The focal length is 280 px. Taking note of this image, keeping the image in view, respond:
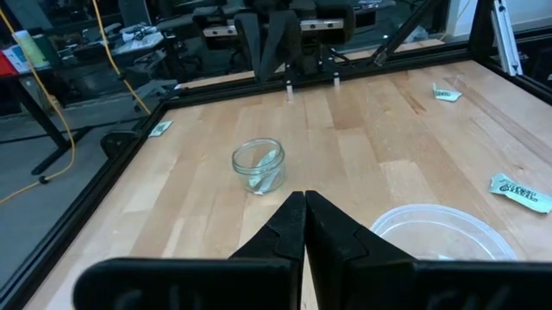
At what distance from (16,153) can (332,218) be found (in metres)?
3.86

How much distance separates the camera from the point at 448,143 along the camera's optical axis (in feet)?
1.30

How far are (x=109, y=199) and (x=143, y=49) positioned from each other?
1735 mm

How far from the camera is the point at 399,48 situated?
0.71 m

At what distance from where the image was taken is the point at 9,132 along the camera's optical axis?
3.38 metres

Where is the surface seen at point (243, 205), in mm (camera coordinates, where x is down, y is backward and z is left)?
(63, -372, 47)

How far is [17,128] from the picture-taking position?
11.190 ft

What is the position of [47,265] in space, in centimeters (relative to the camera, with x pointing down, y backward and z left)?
(13.2, -34.0, 28.4)

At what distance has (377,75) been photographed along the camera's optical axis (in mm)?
632

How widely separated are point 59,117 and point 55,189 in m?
1.31

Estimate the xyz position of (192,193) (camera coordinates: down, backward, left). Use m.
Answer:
(0.052, -0.412, 0.127)

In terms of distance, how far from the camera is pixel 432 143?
1.326 ft

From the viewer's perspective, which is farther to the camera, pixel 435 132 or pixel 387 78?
pixel 387 78

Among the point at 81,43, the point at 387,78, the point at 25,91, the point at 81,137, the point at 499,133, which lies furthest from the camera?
the point at 81,137

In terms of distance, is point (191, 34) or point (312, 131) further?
point (191, 34)

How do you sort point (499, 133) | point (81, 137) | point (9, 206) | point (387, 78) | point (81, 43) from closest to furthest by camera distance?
point (499, 133), point (387, 78), point (81, 43), point (9, 206), point (81, 137)

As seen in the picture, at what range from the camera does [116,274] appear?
1.41 inches

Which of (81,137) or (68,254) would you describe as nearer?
(68,254)

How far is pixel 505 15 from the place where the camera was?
53.8 centimetres

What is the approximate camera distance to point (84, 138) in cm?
284.2

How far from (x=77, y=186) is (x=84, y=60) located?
945 millimetres

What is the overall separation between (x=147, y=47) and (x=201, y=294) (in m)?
2.14

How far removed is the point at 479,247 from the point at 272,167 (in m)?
0.23
